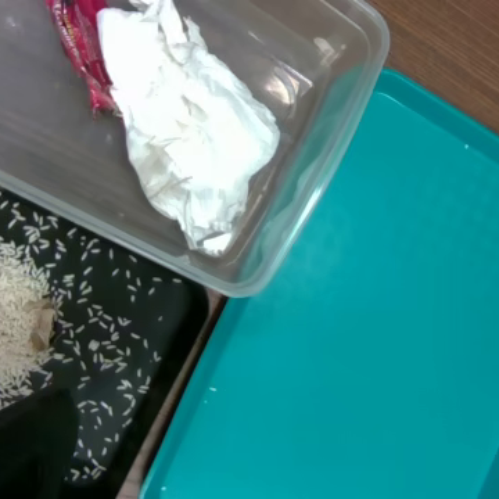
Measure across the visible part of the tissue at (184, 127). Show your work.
True span ≈ 14.0 cm
Endpoints: (99, 27), (245, 199)
Span in pixels = √((245 - 99)² + (199 - 27)²) = 226 px
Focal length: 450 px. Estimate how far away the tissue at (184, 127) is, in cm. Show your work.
Depth = focal length · true span / span in pixels = 450 · 14.0 / 226 = 27.9 cm
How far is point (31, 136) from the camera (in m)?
0.30
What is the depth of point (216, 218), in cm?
31.2
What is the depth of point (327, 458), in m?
0.37
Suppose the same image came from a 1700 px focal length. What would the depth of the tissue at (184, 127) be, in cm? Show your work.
Depth = focal length · true span / span in pixels = 1700 · 14.0 / 226 = 105.3 cm
